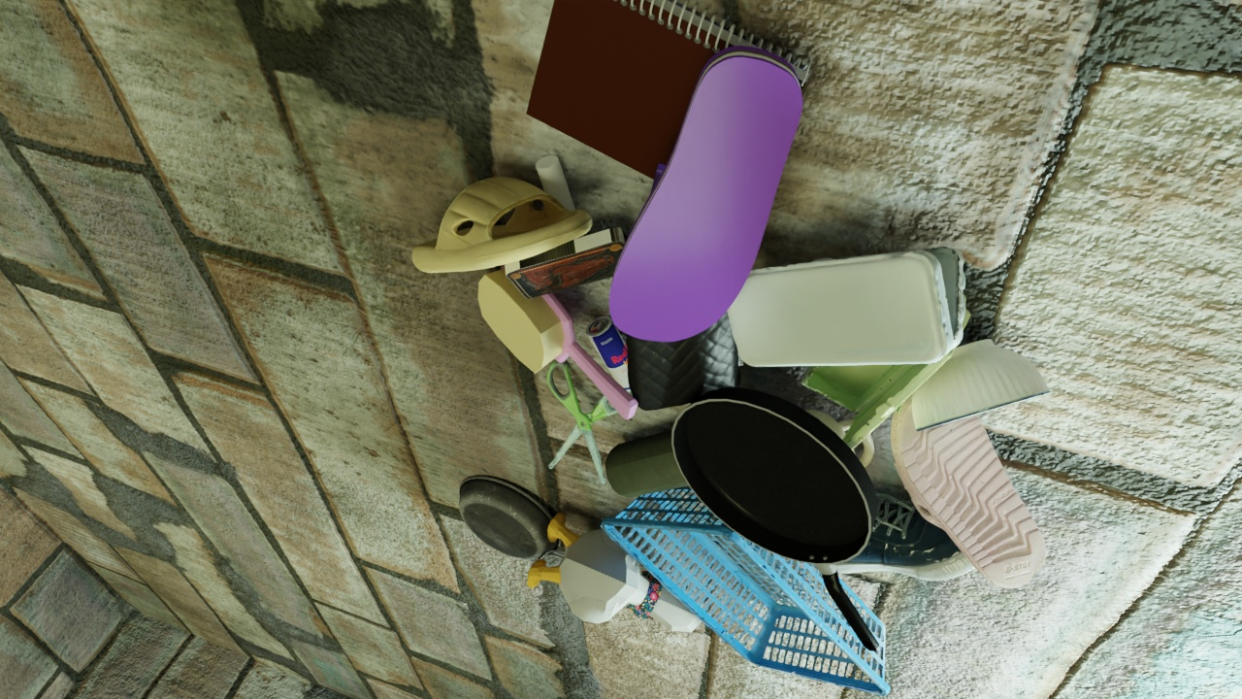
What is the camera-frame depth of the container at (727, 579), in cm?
118.0
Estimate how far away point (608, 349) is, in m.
1.00
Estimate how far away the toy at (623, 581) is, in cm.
131.2
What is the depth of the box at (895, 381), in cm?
82.5
